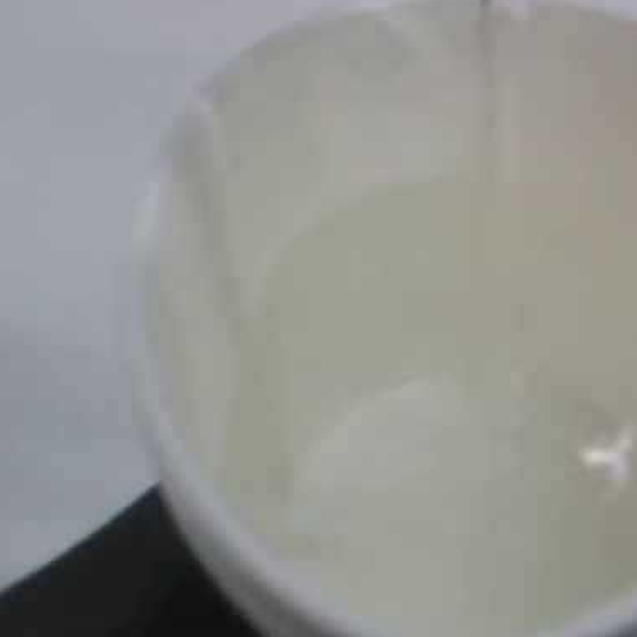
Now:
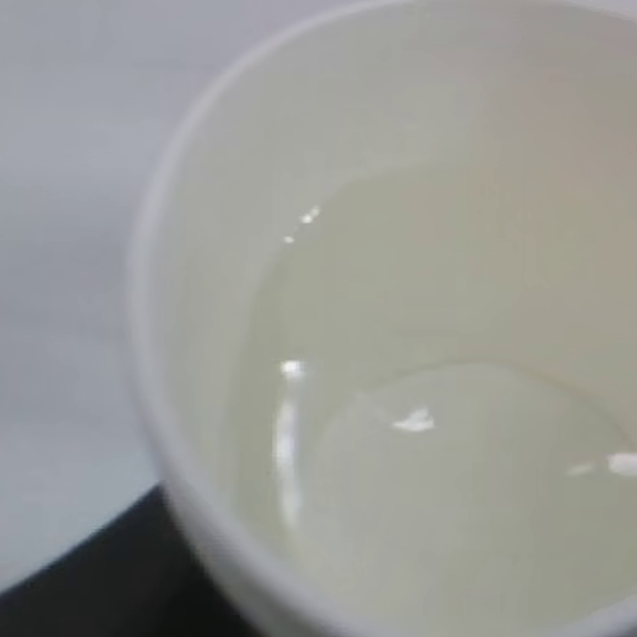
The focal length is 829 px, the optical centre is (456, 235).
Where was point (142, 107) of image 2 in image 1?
[128, 105]
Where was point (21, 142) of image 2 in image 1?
[6, 143]
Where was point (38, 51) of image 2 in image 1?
[21, 50]
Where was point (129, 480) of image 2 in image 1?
[121, 482]
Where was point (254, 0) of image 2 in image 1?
out of view
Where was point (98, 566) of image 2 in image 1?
on the gripper
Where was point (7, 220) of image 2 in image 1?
out of view
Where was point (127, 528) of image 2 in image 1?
on the gripper
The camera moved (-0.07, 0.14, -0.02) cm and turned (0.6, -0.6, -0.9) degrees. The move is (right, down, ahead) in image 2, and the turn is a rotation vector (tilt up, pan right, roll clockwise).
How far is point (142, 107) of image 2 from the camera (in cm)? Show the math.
Match in image 1: (128, 105)
Lens distortion: small
With the camera's turn undone = (128, 105) rotated by (-0.6, 0.6, 0.9) degrees = (141, 109)
Parallax in y = 109 - 107 = 2 px, too small to triangulate
Depth ≈ 41.2 cm
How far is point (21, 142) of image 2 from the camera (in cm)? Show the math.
Match in image 1: (6, 143)
Lens distortion: small
With the camera's turn undone = (6, 143) rotated by (-0.6, 0.6, 0.9) degrees = (19, 145)
Parallax in y = 145 - 142 = 3 px, too small to triangulate
Depth ≈ 38.3 cm
